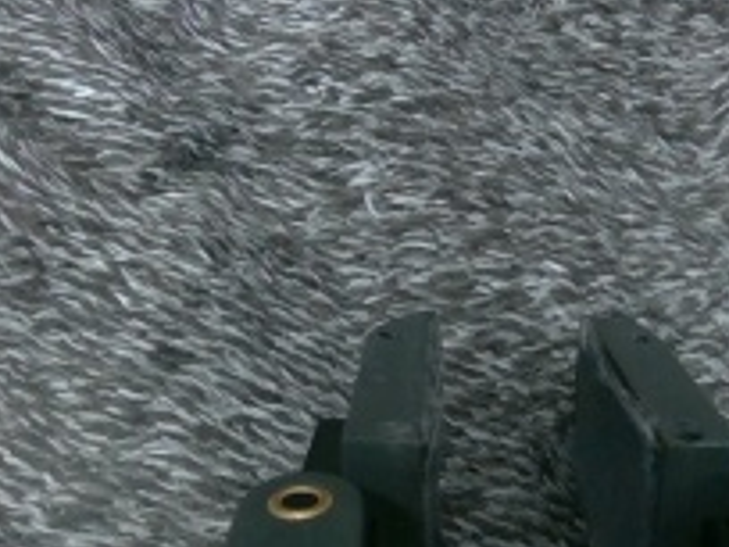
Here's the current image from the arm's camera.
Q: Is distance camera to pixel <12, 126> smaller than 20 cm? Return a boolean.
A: true
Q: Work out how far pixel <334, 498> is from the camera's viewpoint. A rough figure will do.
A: 7 cm
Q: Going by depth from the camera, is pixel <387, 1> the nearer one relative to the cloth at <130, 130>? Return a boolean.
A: false
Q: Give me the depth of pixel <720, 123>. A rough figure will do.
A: 14 cm
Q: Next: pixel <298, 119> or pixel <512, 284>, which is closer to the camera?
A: pixel <512, 284>
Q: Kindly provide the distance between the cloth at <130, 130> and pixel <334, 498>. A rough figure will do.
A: 7 cm
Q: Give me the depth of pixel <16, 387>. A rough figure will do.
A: 10 cm
